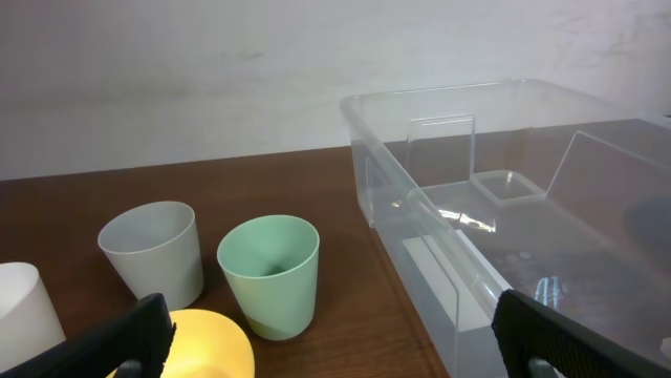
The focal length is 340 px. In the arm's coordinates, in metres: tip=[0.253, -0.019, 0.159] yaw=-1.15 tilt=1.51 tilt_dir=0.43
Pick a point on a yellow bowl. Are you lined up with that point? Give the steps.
Yellow bowl: at (211, 350)
Going straight down, the gripper lands: below the picture
Error right in the picture: about -0.103 m
Error up in the picture: about 0.099 m
Picture right, in the arm's axes = (cos(yaw), sin(yaw)) = (cos(-1.15), sin(-1.15)) = (0.408, -0.913)
Picture up, in the arm's axes = (-sin(yaw), cos(yaw)) = (0.913, 0.408)
Move = error right * picture right + error up * picture up = -0.103 * (0.408, -0.913) + 0.099 * (0.913, 0.408) = (0.048, 0.134) m
Target = tip + move = (0.253, -0.019) + (0.048, 0.134) = (0.301, 0.115) m
Distance to move = sqrt(0.048^2 + 0.134^2) = 0.142 m
Lined up (within 0.02 m)? 0.142 >= 0.02, so no
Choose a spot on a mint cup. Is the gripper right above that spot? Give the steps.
Mint cup: at (268, 248)
Going straight down, the gripper lands: below the picture
Error right in the picture: about -0.066 m
Error up in the picture: about 0.175 m
Picture right, in the arm's axes = (cos(yaw), sin(yaw)) = (cos(-1.15), sin(-1.15)) = (0.408, -0.913)
Picture up, in the arm's axes = (-sin(yaw), cos(yaw)) = (0.913, 0.408)
Move = error right * picture right + error up * picture up = -0.066 * (0.408, -0.913) + 0.175 * (0.913, 0.408) = (0.133, 0.132) m
Target = tip + move = (0.253, -0.019) + (0.133, 0.132) = (0.386, 0.113) m
Distance to move = sqrt(0.133^2 + 0.132^2) = 0.187 m
Lined up (within 0.02 m)? 0.187 >= 0.02, so no
